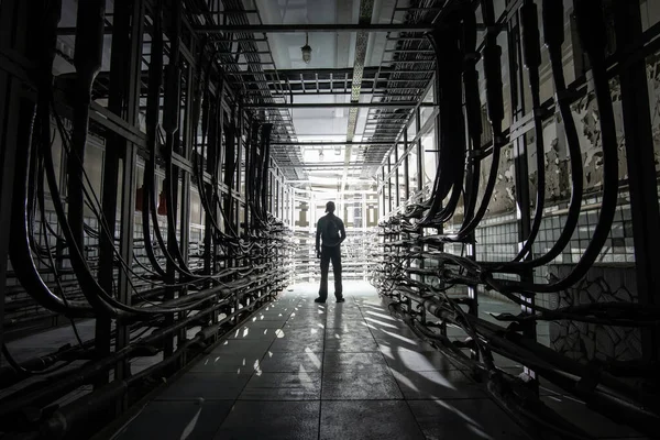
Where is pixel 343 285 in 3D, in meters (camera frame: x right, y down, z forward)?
(0.32, 1.54, 7.85)

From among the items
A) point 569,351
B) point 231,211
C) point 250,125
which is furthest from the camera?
point 250,125

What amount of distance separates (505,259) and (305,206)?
432 inches

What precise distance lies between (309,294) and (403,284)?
8.82 feet

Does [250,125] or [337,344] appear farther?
[250,125]

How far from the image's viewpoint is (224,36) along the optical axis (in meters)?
3.13

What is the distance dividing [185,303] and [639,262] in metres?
2.27

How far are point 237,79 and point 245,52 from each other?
58cm

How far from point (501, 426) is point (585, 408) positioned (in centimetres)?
50

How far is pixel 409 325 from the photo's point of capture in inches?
131

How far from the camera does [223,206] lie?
3.75m

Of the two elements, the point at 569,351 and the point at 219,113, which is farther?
the point at 219,113

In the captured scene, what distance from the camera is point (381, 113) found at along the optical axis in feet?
16.5

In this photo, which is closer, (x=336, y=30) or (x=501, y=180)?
(x=336, y=30)

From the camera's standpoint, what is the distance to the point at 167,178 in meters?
1.93

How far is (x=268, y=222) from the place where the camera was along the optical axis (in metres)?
5.21

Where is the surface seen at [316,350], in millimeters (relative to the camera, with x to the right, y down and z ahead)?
(-105, 997, 2561)

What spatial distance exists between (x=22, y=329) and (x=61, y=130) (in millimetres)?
3608

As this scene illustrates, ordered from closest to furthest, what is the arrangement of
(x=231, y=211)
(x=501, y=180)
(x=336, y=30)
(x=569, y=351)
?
1. (x=569, y=351)
2. (x=336, y=30)
3. (x=231, y=211)
4. (x=501, y=180)

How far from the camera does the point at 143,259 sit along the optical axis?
6.37 metres

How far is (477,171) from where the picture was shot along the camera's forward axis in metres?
2.02

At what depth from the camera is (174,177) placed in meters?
2.32

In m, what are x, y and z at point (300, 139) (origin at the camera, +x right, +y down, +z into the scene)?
(-0.68, -1.88, 7.79)
